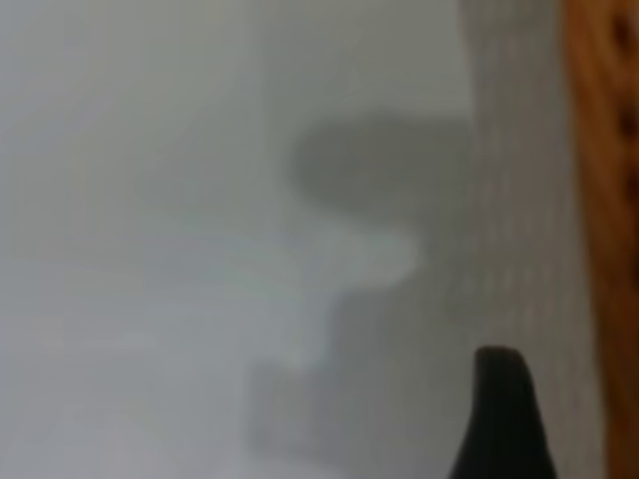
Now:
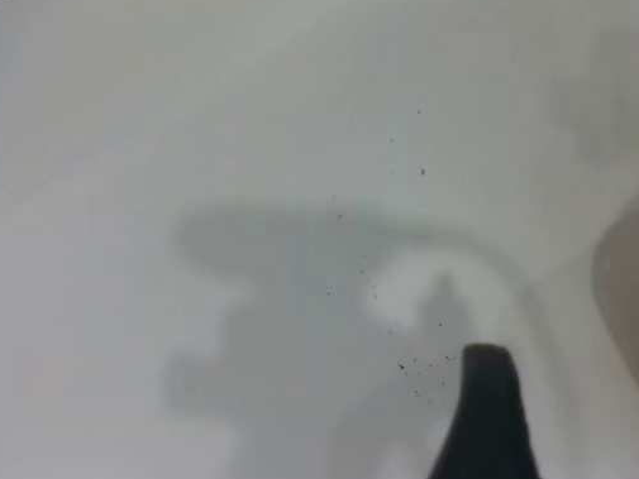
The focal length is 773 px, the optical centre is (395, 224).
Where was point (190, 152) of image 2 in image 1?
[217, 27]
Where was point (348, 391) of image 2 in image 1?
[390, 446]
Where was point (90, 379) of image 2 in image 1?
[13, 344]
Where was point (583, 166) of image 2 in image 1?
out of view
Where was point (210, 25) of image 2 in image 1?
out of view
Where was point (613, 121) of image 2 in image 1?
out of view
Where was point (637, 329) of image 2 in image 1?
out of view
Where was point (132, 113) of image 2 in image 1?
out of view
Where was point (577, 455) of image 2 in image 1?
out of view
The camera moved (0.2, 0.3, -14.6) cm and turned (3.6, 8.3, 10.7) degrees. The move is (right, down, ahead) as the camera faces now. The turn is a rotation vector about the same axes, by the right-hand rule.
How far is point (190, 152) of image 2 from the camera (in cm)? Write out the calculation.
In image 1: (217, 27)
Lens distortion: small
Corrected for the turn = (217, 27) rotated by (-3.6, -8.3, -10.7) degrees = (67, 118)
Disparity in x = 67 - 190 = -123 px
Pixels from centre = 67 - 395 = -328 px
Depth = (focal length * move right - pixels from centre * move ahead) / disparity = (773 * 0.2 - (-328) * (-14.6)) / (-123) = (154.6 - 4788.8) / (-123) = -4634.2 / (-123) = 37.7 cm
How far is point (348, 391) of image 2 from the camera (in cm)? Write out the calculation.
In image 1: (390, 446)
Lens distortion: small
Corrected for the turn = (390, 446) rotated by (-3.6, -8.3, -10.7) degrees = (324, 509)
Disparity in y = 509 - 391 = 118 px
Pixels from centre = 509 - 224 = 285 px
Depth = (focal length * move down - pixels from centre * move ahead) / disparity = (773 * 0.3 - 285 * (-14.6)) / 118 = (231.9 - (-4161)) / 118 = 4392.9 / 118 = 37.2 cm
